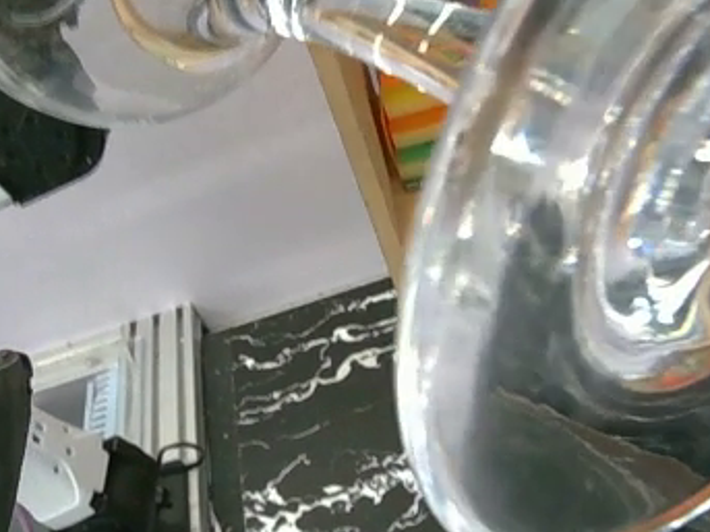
Looking through the camera, the point at (69, 247) is about 84.1 cm away.
Out of the point at (350, 94) and the point at (241, 141), the one further from the camera is the point at (241, 141).
The point at (210, 518) appears at a camera distance of 73.1 cm.
The point at (336, 216) is at a depth of 87.1 cm.
In terms of distance to the camera, between the point at (292, 301) and the point at (125, 512) the larger belongs to the point at (292, 301).
